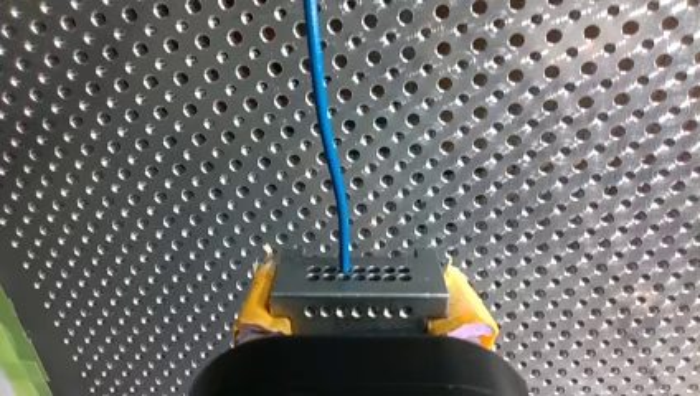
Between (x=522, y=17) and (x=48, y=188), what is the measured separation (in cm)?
33.5

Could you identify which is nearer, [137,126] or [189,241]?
[137,126]

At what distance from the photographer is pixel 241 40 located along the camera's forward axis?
296mm

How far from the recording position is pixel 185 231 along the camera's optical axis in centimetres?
36.7

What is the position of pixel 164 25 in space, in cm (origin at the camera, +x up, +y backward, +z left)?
(11.0, -29.4, 11.1)

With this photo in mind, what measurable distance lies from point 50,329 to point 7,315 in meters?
0.038

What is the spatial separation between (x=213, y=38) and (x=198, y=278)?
7.18 inches

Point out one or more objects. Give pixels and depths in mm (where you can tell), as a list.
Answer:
- connector [360,286]: 122 mm
- blue cable [331,149]

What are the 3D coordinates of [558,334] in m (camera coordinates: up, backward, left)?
(-0.093, -0.378, -0.157)

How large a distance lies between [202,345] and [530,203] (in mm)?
287

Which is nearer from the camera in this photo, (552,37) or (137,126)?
(552,37)

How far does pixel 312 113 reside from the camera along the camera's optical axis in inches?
12.28

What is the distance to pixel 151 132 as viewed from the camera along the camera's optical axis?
1.082 feet

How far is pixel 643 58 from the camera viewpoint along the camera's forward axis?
0.912 ft

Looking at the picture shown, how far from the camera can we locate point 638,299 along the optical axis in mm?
357

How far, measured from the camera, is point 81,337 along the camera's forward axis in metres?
0.429

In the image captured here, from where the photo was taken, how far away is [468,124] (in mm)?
306

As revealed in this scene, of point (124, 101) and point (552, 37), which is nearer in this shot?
point (552, 37)
